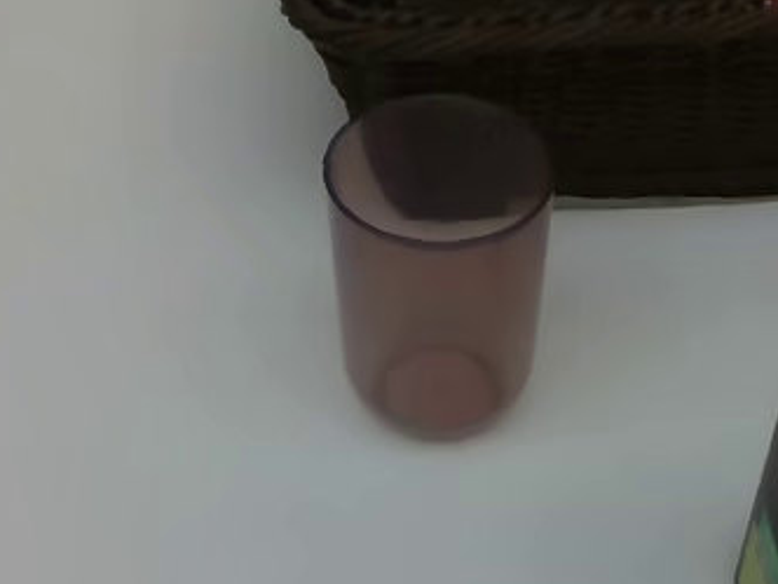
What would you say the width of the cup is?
0.063 m

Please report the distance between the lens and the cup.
0.403 m

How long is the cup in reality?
0.111 m

